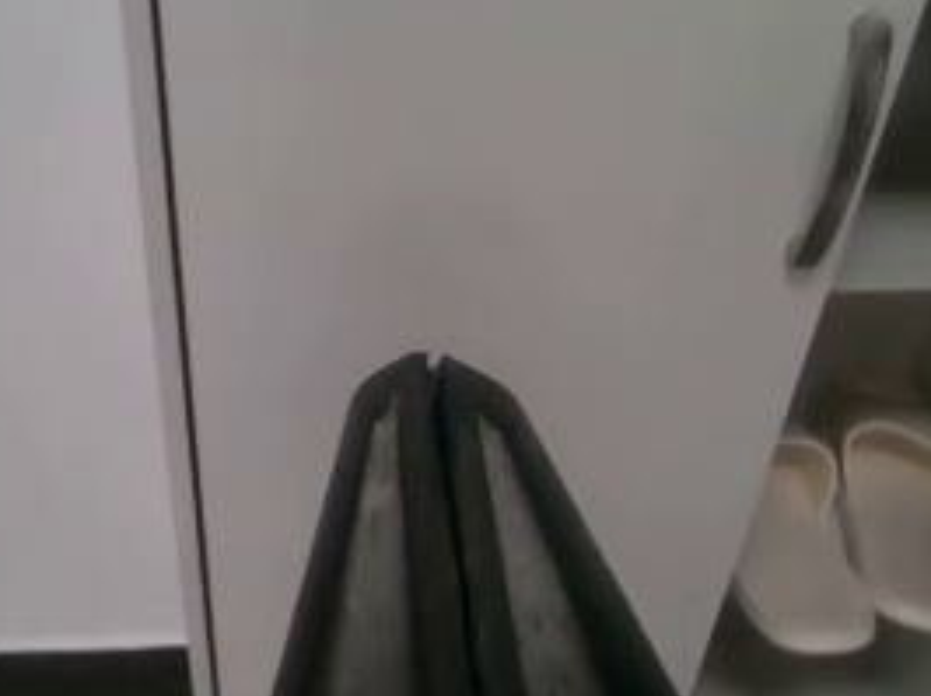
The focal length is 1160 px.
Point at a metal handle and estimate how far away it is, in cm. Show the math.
Pixel: (869, 29)
Edges: (809, 271), (881, 15)
Apparent size = √((881 - 809)² + (271 - 15)²) = 266 px
Physical size ≈ 8.6 cm
Depth = focal length × physical size / apparent size = 1160 × 8.6 / 266 = 37.5 cm
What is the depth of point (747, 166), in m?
0.375
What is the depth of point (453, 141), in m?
0.361
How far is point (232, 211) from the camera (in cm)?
36.9
